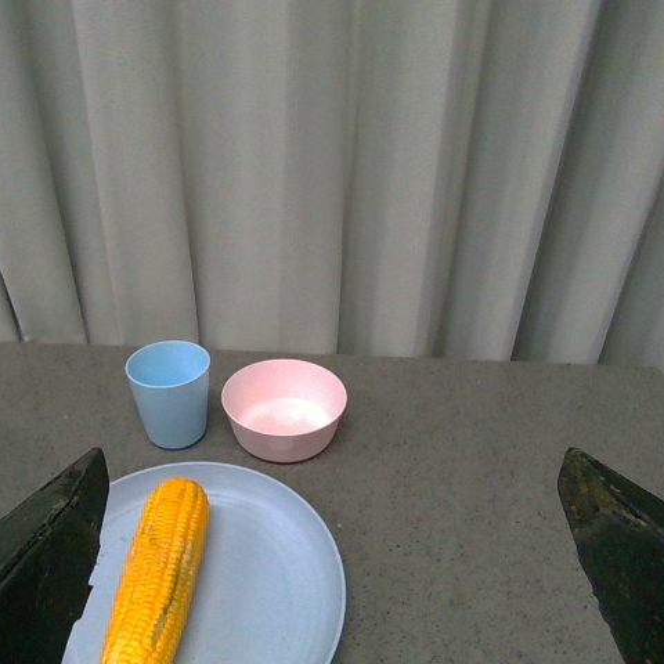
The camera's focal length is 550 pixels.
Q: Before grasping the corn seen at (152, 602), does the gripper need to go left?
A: Yes.
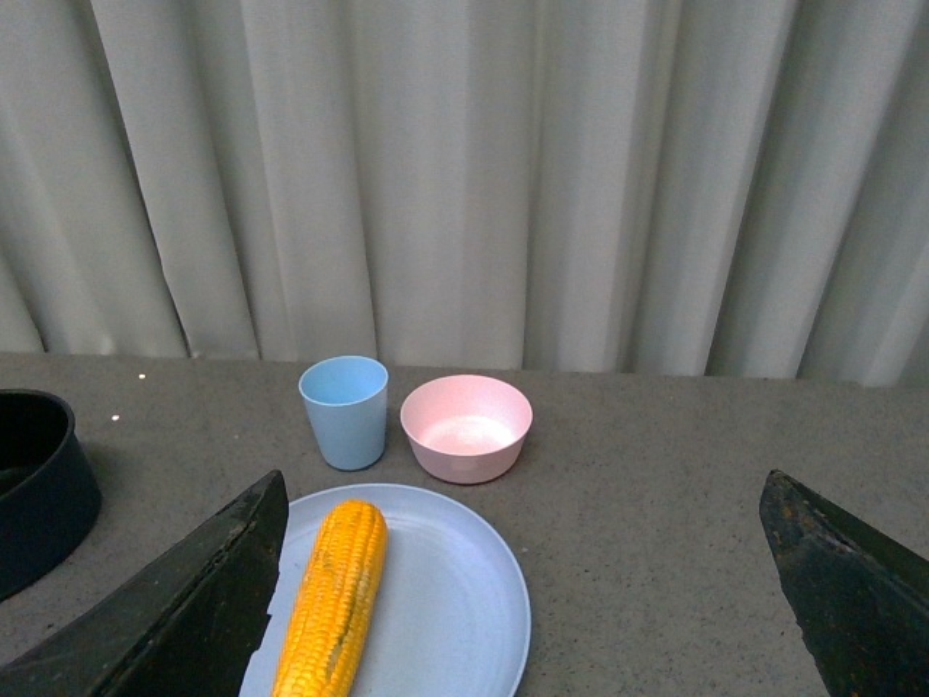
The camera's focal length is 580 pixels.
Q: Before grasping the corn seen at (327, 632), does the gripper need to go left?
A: Yes.
